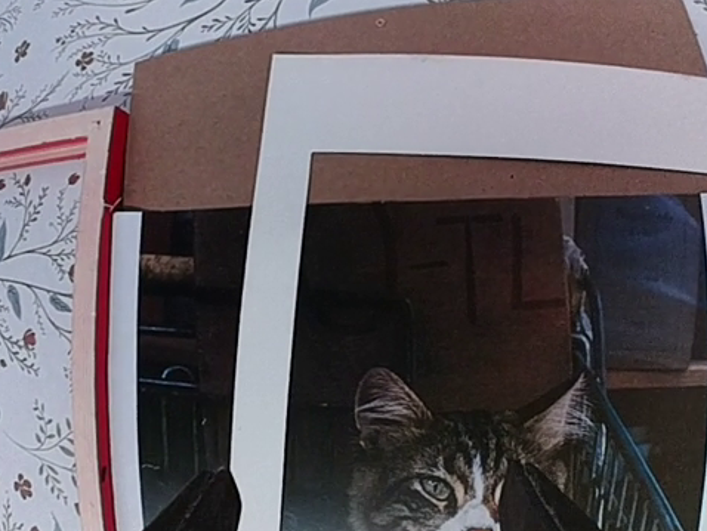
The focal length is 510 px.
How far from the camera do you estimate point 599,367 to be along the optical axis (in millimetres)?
191

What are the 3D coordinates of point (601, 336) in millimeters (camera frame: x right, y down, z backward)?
(103, 31, -193)

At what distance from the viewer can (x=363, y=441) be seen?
206 millimetres

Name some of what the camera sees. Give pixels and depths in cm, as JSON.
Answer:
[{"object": "plain brown backing board", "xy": [401, 40], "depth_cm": 22.4}]

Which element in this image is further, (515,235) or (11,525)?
(11,525)

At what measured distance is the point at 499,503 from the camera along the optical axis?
0.630 feet

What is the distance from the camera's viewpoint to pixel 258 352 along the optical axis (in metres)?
0.218

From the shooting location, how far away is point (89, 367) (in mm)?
219

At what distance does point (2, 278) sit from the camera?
10.26 inches

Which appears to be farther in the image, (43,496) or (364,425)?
(43,496)

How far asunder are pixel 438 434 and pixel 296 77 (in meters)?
0.174

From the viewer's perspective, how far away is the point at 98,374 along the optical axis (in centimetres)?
22.1

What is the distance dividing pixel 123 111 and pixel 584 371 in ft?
0.846

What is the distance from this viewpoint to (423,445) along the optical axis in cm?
20.1

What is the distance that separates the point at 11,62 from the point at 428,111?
0.298 m

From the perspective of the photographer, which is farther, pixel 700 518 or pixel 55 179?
pixel 55 179

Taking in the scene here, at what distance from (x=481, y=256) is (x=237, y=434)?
0.133m

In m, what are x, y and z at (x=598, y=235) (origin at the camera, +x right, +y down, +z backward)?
(0.104, -0.012, -0.197)
